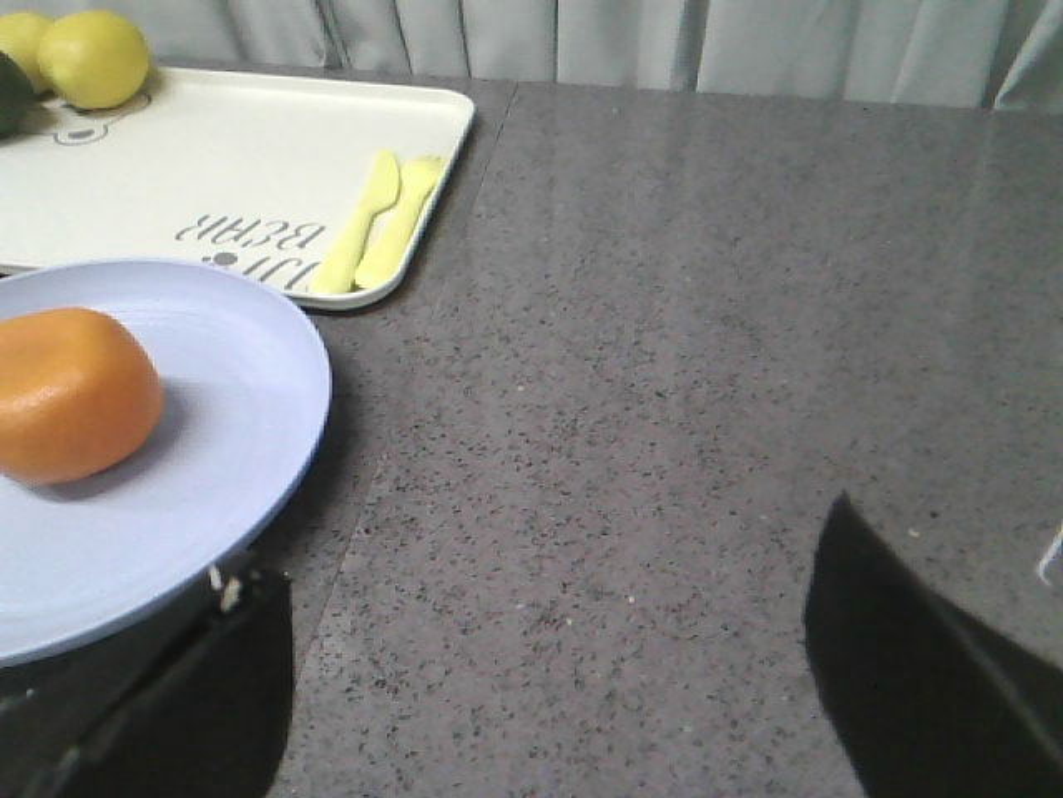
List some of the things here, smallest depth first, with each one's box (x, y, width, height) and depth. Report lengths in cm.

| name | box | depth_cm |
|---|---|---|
| orange toy food | [0, 308, 164, 177] | 31.7 |
| light blue plate | [0, 261, 331, 404] | 39.6 |
| yellow plastic knife | [309, 150, 93, 144] | 45.3 |
| yellow plastic knife | [354, 156, 91, 133] | 46.5 |
| white tray | [0, 68, 475, 241] | 54.4 |

